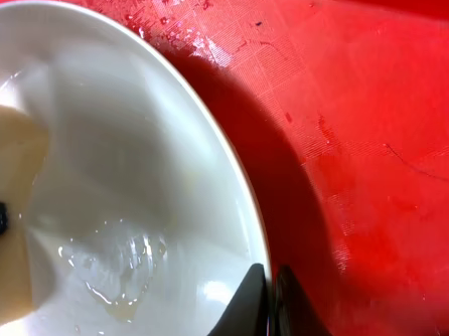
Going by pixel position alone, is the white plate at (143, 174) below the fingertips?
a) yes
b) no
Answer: b) no
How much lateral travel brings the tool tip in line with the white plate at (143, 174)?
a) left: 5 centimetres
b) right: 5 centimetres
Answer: a) left: 5 centimetres
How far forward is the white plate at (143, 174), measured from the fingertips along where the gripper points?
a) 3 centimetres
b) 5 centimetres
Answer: a) 3 centimetres
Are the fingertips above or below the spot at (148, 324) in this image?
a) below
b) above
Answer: b) above
